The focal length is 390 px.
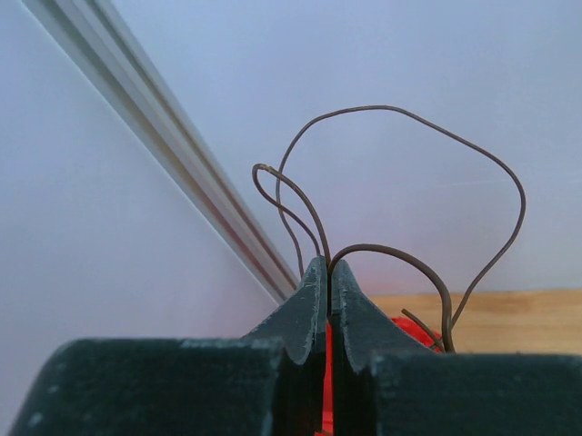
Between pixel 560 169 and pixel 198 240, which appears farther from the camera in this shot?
pixel 198 240

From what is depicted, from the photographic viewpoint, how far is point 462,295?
0.52m

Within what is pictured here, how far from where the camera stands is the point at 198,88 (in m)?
0.31

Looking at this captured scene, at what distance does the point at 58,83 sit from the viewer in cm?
26.7

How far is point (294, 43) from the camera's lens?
0.27m

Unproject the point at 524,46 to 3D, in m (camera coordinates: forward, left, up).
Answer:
(0.239, -0.151, 0.112)

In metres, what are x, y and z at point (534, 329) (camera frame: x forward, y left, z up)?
(0.463, -0.308, -0.141)

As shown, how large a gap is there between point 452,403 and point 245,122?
0.32 meters

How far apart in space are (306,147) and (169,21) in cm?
13.8

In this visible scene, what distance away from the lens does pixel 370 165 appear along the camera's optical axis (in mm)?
349

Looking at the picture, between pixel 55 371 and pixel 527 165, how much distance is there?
366mm

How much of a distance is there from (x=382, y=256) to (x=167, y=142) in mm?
278

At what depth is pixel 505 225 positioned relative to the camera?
38.8 centimetres

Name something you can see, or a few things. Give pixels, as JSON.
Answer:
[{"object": "thin brown wire", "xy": [393, 108]}]

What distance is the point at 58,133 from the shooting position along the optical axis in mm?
264

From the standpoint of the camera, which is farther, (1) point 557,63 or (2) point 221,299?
(2) point 221,299

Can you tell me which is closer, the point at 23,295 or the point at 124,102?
the point at 23,295

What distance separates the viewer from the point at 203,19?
0.27 meters
